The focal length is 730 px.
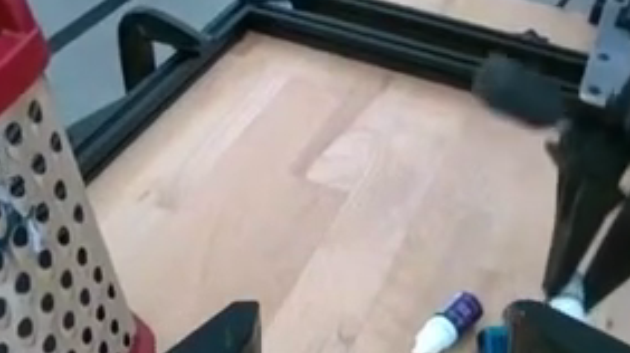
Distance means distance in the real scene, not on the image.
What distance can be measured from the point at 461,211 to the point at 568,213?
12.9 centimetres

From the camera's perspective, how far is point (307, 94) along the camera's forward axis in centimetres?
56.8

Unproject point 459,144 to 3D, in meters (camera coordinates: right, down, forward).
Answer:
(0.105, -0.023, 0.531)

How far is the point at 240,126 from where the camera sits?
21.02 inches

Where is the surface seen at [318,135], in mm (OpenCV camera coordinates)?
(2, -30, 529)

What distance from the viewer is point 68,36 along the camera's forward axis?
7.237 ft

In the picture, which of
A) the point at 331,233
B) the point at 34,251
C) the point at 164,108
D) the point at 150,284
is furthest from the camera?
the point at 164,108

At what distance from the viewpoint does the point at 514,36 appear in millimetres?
611

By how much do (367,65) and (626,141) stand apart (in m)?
0.306

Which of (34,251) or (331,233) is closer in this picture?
(34,251)

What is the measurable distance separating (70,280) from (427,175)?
0.286m

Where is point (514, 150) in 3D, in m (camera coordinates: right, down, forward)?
(0.146, -0.018, 0.529)

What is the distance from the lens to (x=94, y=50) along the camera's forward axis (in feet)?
7.042

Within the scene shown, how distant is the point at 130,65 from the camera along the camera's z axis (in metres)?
0.614

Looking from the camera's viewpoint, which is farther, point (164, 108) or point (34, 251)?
point (164, 108)

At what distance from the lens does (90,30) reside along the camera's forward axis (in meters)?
2.233

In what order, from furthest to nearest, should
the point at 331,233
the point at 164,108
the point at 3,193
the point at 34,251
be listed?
the point at 164,108, the point at 331,233, the point at 34,251, the point at 3,193

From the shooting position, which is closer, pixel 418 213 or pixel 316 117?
pixel 418 213

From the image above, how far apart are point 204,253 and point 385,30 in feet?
0.942

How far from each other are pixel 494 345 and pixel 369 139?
0.199 metres

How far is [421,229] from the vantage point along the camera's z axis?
462 mm

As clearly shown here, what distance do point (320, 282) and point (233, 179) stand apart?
105 mm

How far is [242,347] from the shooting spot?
88 mm
